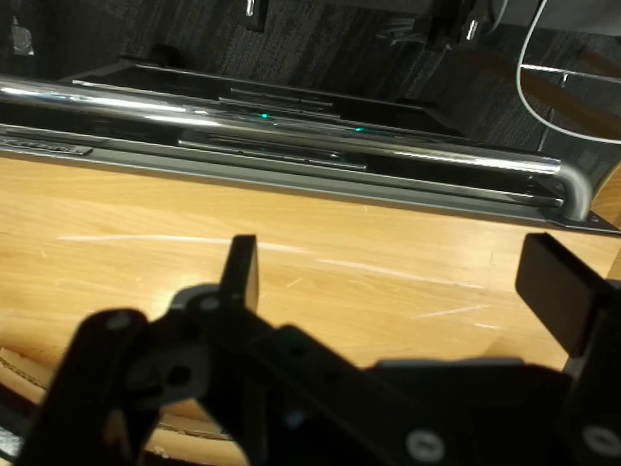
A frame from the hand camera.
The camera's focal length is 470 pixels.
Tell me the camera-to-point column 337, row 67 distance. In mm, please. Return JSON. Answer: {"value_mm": 1243}
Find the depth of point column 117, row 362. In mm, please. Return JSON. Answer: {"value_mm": 93}
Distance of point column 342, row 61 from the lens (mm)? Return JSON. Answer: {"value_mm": 1236}
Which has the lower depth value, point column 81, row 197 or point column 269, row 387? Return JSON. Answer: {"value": "point column 269, row 387"}
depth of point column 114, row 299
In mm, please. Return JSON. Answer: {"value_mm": 487}
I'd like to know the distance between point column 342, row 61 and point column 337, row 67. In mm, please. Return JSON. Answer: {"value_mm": 21}
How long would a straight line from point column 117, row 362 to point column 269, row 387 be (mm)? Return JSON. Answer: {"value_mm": 30}
